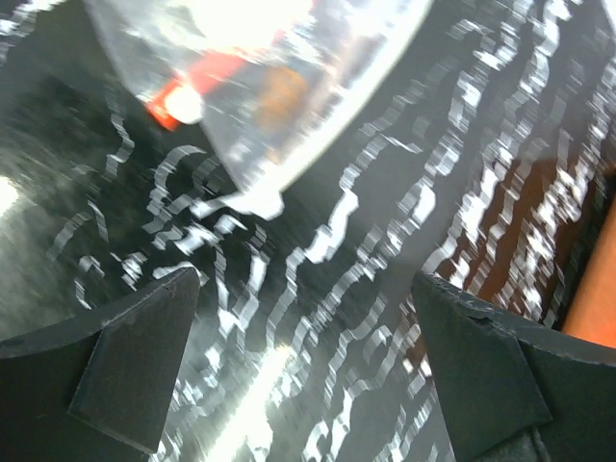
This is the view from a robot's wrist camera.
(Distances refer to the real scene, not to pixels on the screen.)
Measured point to point, the point at [389, 367] and the point at [423, 125] are 17.8 cm apart.
Given the point at [423, 125] and the point at [205, 341], the farther one from the lens is the point at [423, 125].
With the point at [468, 320] set to zero depth, the point at [389, 367] sits at 17.2 cm.
The distance between the camera and the point at [129, 45] comes out to 16.4 cm.
Straight-line distance, the point at [114, 307] to the point at [205, 341]: 10.7 cm.
Looking through the camera, the point at [92, 133] is about 16.9 cm away.
The point at [92, 133] lies at a distance from the point at [129, 45] of about 4.2 cm.
